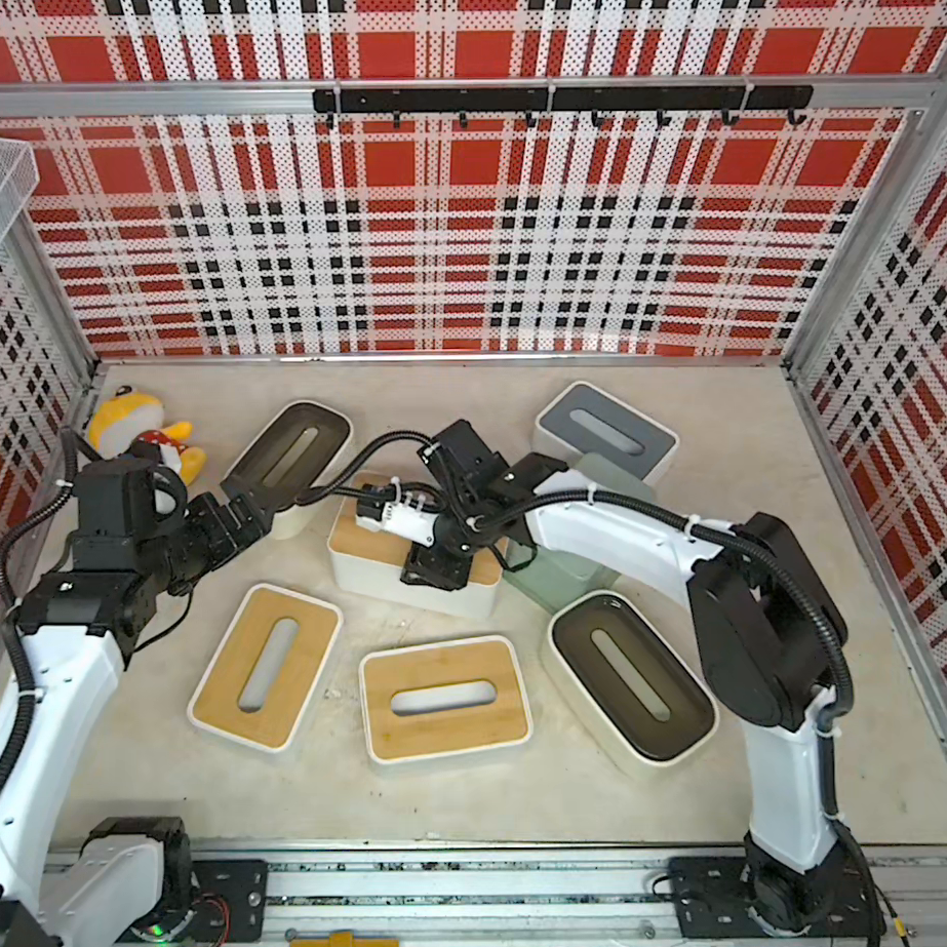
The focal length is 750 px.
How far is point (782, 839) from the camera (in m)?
0.629
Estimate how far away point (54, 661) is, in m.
0.512
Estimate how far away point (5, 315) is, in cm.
105.9
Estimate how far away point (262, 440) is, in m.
1.045
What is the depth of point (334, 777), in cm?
83.5
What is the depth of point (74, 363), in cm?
123.2
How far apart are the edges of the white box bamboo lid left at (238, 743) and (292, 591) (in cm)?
17.6
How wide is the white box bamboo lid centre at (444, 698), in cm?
12.1
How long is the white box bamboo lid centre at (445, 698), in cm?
18.3
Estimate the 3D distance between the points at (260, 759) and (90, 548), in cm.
35.9
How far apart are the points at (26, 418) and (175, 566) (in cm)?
58.6
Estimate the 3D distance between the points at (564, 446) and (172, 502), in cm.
56.9
